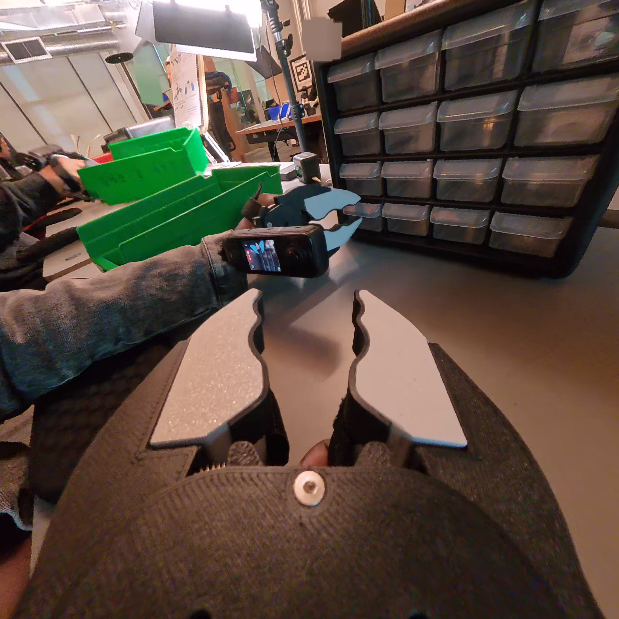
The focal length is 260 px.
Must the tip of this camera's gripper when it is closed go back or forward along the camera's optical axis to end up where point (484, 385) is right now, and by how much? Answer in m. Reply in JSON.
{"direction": "forward", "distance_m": 0.045}

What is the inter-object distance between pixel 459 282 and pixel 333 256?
16.6 centimetres

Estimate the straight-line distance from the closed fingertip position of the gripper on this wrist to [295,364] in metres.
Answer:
0.116

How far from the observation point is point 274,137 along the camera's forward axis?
8.462 ft

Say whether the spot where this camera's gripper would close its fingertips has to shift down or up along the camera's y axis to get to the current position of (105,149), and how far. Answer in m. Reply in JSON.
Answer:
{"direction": "up", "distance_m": 0.988}

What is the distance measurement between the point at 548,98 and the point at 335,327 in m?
0.233

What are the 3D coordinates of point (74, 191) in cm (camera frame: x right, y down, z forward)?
(-60.8, -30.6, 67.1)

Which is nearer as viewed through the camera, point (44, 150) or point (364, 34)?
point (364, 34)

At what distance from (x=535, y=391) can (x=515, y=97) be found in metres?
0.216

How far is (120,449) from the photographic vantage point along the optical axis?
0.060 meters

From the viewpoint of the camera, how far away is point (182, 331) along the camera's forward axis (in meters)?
0.320

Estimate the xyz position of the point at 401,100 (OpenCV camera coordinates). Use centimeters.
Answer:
(8.8, -20.0, 24.8)

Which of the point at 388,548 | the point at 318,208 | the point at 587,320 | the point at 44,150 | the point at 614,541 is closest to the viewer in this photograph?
the point at 388,548

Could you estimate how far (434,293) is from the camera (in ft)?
0.895

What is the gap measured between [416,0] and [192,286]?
19.30 inches

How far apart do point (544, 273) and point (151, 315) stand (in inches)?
15.46

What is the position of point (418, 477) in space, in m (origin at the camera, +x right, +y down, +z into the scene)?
(0.022, 0.034, 0.052)

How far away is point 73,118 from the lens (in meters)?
4.948

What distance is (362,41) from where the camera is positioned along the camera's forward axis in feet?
0.760

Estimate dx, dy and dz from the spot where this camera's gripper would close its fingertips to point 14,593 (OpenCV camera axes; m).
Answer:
(-0.181, 0.182, 0.014)

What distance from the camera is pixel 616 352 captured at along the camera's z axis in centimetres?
18.5

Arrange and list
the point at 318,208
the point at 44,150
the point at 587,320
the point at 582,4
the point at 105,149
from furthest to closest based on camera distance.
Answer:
the point at 105,149
the point at 44,150
the point at 318,208
the point at 587,320
the point at 582,4

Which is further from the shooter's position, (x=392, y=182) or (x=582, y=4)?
(x=392, y=182)

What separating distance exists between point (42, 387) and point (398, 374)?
0.338 metres

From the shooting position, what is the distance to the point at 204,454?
2.44 inches

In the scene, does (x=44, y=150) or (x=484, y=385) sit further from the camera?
(x=44, y=150)

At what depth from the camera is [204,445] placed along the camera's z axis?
0.202 feet
